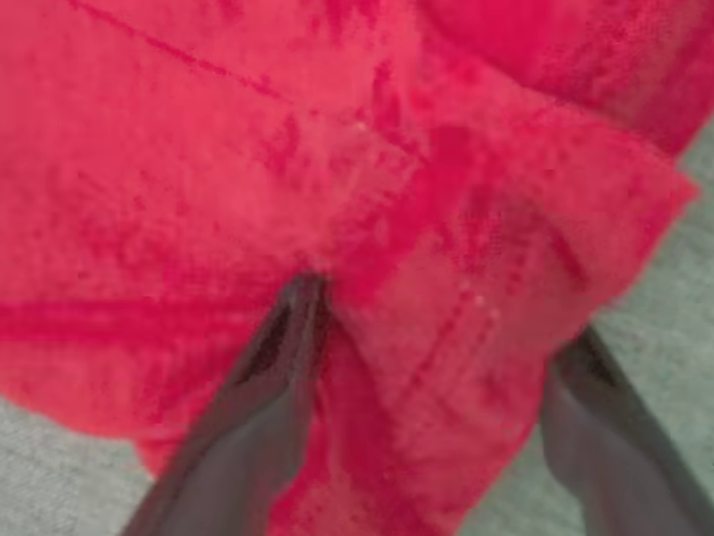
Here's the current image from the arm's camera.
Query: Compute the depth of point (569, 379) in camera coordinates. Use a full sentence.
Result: From the look of it, point (569, 379) is 8.1cm from the camera.
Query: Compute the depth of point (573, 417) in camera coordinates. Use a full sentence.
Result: From the look of it, point (573, 417) is 7.8cm from the camera.
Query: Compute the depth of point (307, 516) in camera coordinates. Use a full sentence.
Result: From the look of it, point (307, 516) is 10.5cm from the camera.
